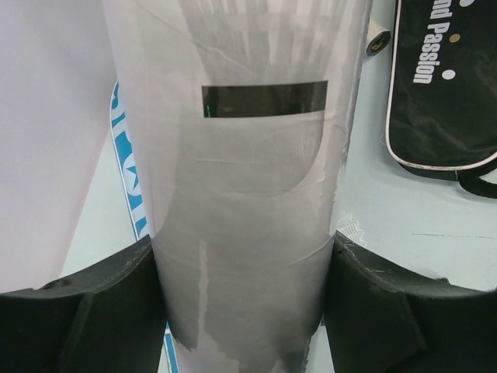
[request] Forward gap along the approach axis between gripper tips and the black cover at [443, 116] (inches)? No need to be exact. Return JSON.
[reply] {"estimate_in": 6}
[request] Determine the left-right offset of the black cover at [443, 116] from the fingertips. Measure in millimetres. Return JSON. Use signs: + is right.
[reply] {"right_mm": 180}
